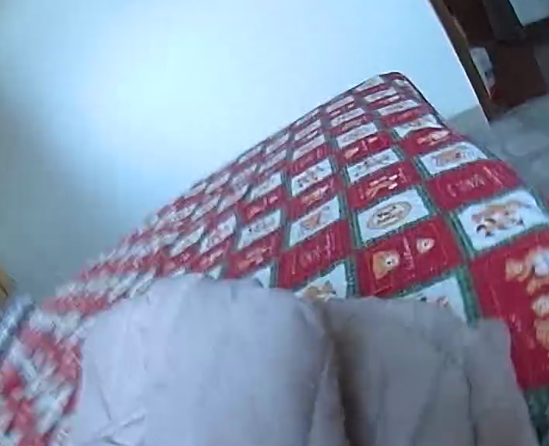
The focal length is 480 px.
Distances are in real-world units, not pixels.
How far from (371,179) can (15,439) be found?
743mm

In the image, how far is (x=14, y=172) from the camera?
2.254 metres

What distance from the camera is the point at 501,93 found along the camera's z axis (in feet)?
7.837

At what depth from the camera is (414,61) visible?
2.053 metres

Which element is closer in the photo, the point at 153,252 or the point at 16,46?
the point at 153,252

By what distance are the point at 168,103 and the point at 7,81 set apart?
0.865 metres

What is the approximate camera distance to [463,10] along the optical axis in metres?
2.612

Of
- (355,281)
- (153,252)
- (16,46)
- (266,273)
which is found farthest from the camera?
(16,46)

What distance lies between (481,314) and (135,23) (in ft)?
7.010

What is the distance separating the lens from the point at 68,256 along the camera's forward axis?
2.438m

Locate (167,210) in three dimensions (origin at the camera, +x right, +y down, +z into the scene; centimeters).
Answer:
(-32.7, -4.8, 146.6)

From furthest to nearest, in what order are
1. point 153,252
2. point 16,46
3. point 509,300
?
point 16,46 → point 153,252 → point 509,300

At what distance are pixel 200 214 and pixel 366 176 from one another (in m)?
0.548

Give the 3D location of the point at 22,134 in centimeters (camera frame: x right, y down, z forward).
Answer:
(-126.6, -52.4, 218.3)

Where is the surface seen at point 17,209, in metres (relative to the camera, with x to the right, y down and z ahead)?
(-1.371, -0.153, 2.330)

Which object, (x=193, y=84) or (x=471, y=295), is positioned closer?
(x=471, y=295)

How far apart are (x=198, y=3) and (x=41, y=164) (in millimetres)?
1078

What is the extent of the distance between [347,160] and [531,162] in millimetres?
1228

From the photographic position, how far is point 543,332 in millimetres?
255

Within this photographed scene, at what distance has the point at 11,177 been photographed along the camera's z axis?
2.261 meters

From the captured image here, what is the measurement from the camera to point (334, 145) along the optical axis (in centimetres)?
89.9

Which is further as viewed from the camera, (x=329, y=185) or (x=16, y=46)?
(x=16, y=46)

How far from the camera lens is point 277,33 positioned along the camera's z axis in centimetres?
203.3
